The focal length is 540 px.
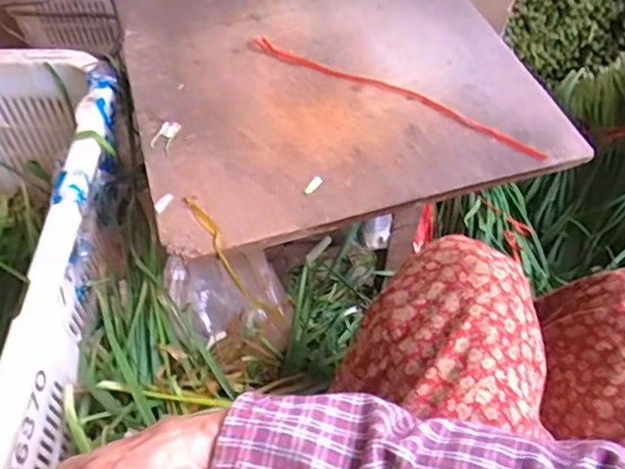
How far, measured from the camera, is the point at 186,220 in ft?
1.586

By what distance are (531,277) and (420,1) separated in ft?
1.337

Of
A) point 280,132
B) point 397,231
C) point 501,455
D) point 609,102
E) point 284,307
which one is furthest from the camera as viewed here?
point 609,102

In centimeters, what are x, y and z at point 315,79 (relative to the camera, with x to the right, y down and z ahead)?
(0.3, -16.9, 59.0)

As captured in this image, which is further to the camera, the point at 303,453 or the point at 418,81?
the point at 418,81

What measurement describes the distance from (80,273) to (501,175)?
44.0 centimetres

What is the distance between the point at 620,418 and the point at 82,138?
1.833ft

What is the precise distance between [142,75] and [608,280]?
0.523 metres

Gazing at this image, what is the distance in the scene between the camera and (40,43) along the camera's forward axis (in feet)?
3.148

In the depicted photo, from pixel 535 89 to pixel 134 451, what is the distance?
0.520m

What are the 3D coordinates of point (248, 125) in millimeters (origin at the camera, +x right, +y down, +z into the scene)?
(-65, -111, 550)

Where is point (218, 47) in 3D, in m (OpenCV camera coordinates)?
(-0.108, -0.215, 0.622)

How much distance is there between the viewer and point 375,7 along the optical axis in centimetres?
64.9

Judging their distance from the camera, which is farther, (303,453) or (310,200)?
(310,200)

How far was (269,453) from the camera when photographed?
0.912 ft

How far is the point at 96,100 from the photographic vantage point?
1.914 ft

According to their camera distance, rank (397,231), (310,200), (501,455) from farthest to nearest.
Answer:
(397,231), (310,200), (501,455)

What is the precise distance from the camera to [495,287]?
0.402 metres

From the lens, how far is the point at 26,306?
1.467 feet

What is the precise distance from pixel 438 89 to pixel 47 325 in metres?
0.456

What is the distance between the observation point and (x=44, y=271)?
1.549 ft

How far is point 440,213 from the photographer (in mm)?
897
